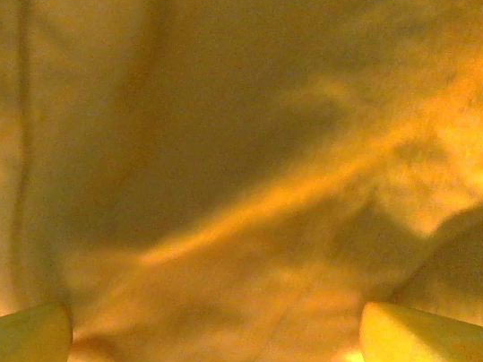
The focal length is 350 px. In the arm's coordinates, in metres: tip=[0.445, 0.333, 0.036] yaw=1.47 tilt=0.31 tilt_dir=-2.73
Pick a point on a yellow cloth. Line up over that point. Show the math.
Yellow cloth: pixel (218, 152)
Where the gripper would land: (215, 316)
Offset right in the image ≈ 0.001 m
Offset up in the image ≈ 0.044 m
Image right, in the arm's axes = (cos(yaw), sin(yaw)) = (cos(1.47), sin(1.47)) = (0.101, 0.995)
Image up, in the arm's axes = (-sin(yaw), cos(yaw)) = (-0.995, 0.101)
Move = offset right · image right + offset up · image up = 0.001 · (0.101, 0.995) + 0.044 · (-0.995, 0.101) = (-0.044, 0.005) m
Goal = tip + move = (0.445, 0.333) + (-0.044, 0.005) = (0.401, 0.338) m
Distance to move = √((-0.044)² + 0.005²) = 0.044 m
Already lined up (within 0.02 m)? 0.044 ≥ 0.02, so no
